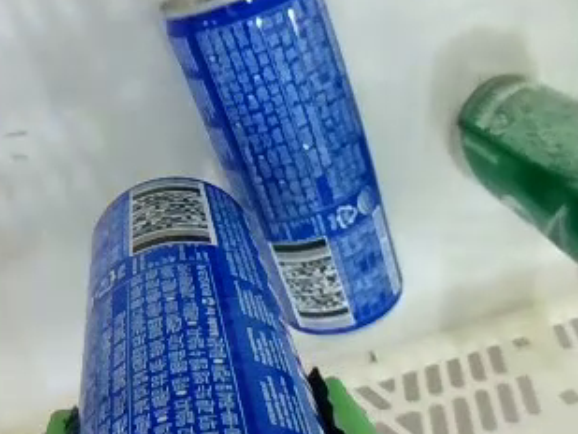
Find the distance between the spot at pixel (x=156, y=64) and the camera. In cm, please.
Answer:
The estimated depth of the spot at pixel (x=156, y=64) from the camera is 24.0 centimetres.
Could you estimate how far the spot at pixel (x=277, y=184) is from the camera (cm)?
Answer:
The range from the camera to the spot at pixel (x=277, y=184) is 22.0 centimetres.
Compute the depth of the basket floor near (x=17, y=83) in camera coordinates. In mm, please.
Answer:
In camera coordinates, the basket floor near (x=17, y=83) has a depth of 227 millimetres.
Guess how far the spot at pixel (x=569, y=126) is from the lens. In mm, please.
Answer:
Looking through the camera, the spot at pixel (x=569, y=126) is about 226 millimetres away.
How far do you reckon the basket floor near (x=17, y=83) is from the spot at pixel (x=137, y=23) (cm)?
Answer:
As the crow flies, the basket floor near (x=17, y=83) to the spot at pixel (x=137, y=23) is 4.9 centimetres.
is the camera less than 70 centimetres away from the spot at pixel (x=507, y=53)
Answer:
Yes
